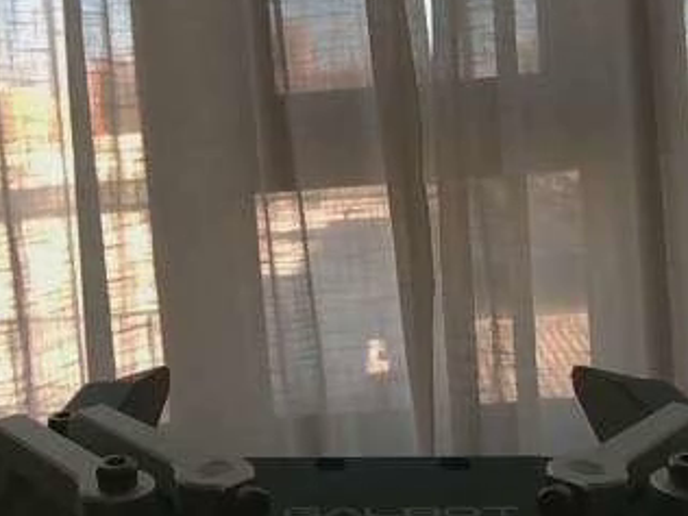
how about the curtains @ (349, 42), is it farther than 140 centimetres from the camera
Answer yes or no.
no
